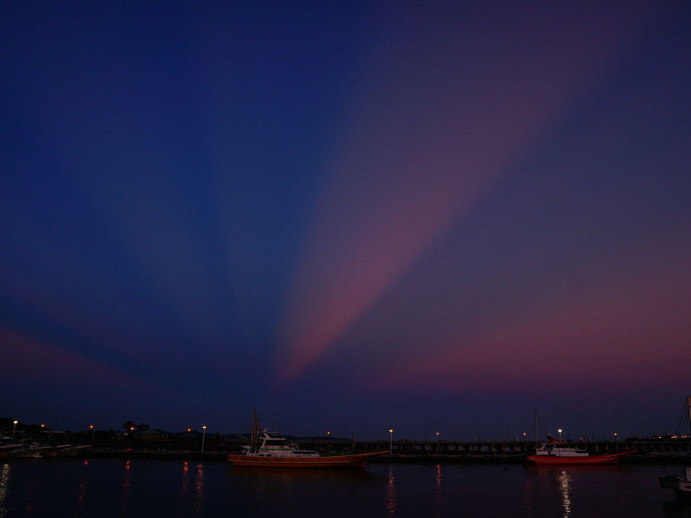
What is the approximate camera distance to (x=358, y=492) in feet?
163

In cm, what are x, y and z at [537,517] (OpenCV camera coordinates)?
(1397, 1903, 3718)

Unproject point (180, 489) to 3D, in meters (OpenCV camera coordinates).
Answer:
(-16.27, 23.04, 51.40)

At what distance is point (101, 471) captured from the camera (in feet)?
226

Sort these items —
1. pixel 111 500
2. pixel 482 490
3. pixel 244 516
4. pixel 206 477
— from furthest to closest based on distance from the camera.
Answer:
1. pixel 206 477
2. pixel 482 490
3. pixel 111 500
4. pixel 244 516

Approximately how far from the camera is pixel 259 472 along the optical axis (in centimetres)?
7069

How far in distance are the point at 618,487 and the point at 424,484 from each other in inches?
840

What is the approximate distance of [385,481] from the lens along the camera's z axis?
61.7 metres

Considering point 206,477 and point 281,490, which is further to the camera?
point 206,477

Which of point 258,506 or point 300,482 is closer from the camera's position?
point 258,506

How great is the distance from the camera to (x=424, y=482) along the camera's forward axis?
200 feet

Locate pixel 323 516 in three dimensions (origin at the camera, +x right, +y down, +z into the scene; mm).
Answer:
(-1538, 18277, 36310)

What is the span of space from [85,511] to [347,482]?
2904cm

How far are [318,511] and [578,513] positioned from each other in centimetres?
2011

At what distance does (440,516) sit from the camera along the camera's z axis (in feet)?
123

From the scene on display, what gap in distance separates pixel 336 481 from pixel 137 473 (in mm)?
26888

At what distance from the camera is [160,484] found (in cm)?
5542

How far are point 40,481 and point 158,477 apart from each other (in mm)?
12233

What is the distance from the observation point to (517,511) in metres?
40.0

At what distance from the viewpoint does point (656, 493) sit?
2036 inches

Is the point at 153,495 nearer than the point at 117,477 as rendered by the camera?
Yes

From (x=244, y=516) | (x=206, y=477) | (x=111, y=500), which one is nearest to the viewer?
(x=244, y=516)

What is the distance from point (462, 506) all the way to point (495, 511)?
297 centimetres
